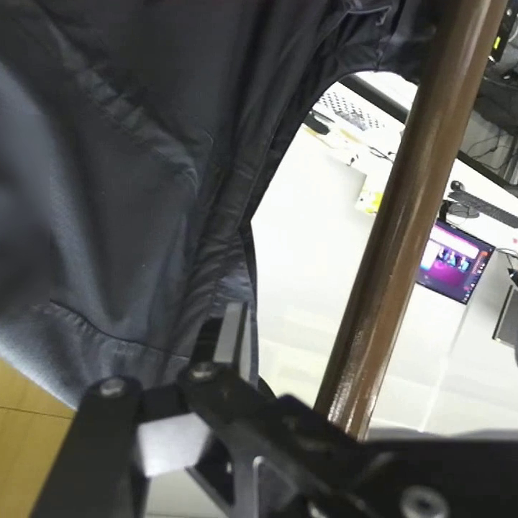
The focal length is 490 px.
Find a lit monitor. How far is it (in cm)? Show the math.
Position in the image: (453, 262)
Edge pixels: (439, 293), (465, 234)
Span in the image = sqrt((465 - 439)^2 + (293 - 234)^2) = 64 px
True span: about 34.8 cm
Distance from the camera = focal length * true span / span in the image = 490 * 34.8 / 64 = 266.4 cm
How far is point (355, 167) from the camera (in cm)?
252.8
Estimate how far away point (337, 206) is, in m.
2.66
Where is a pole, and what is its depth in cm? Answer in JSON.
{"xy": [408, 216], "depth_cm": 32.2}
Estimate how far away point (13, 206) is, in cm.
23.4
